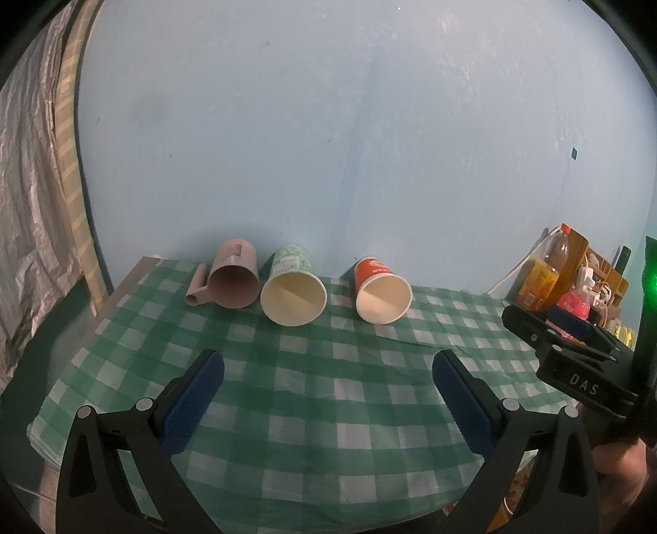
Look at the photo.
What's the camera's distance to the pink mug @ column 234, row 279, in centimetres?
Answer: 36.5cm
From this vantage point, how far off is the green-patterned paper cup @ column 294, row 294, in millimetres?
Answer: 341mm
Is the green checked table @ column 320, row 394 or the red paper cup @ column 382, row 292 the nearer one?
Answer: the green checked table
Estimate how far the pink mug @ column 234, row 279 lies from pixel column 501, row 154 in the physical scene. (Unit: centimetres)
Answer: 53.9cm
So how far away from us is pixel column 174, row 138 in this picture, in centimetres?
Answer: 30.1cm
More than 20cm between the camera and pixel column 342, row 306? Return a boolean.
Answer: true
